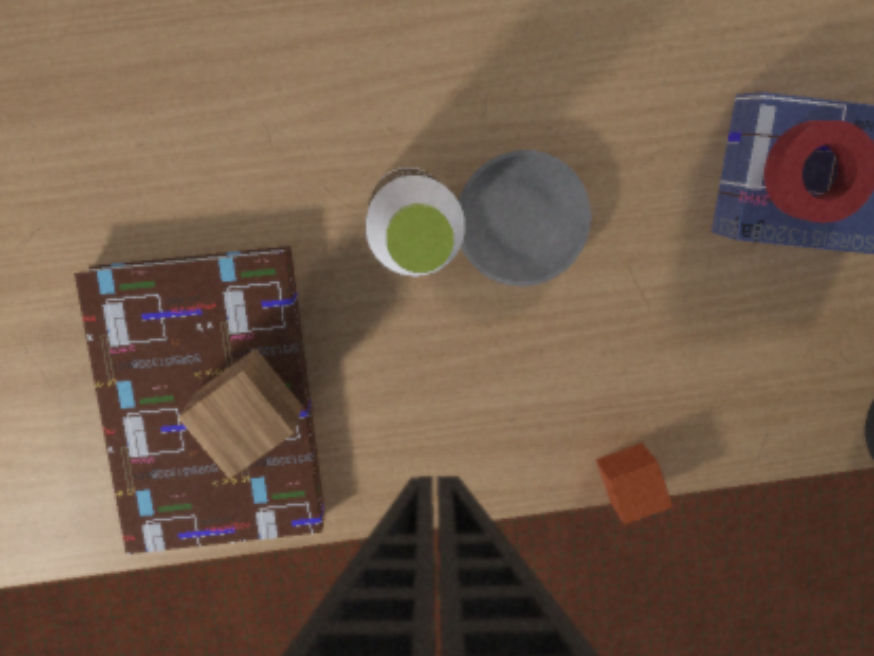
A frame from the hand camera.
fingers to the box located at (820, 172) forward along the gripper's pointing direction	37 cm
fingertips to the block located at (633, 483)	42 cm
Up/down to aim the fingers at the box located at (820, 172) (camera frame)	up
